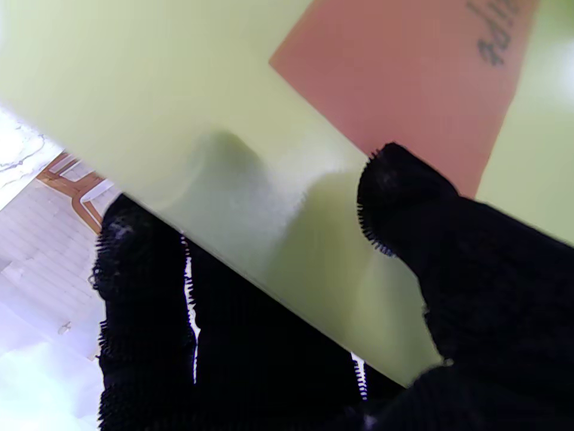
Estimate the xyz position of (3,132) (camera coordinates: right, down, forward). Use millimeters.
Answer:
(-244, -72, 304)

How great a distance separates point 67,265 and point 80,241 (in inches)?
1.64

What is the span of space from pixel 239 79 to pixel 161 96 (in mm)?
22

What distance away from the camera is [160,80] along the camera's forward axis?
9.0 centimetres

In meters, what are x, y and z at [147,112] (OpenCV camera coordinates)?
(-0.036, -0.026, 0.088)

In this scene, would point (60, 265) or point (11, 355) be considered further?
point (60, 265)

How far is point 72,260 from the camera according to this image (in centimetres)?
54.9

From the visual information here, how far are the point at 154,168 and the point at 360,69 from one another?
75mm

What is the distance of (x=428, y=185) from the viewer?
6.2 cm

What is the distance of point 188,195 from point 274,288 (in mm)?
33

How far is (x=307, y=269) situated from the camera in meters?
0.09

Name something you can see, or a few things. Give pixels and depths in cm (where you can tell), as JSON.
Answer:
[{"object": "folder", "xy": [229, 180], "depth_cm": 9.1}, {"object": "receipt", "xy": [409, 84]}]

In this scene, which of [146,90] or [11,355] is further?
[11,355]

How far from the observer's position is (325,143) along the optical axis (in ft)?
0.34

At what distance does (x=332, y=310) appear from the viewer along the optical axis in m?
0.09

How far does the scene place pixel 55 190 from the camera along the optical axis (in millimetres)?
558

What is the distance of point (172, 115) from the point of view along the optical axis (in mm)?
90

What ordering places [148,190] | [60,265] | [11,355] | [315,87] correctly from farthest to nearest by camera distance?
1. [60,265]
2. [11,355]
3. [315,87]
4. [148,190]
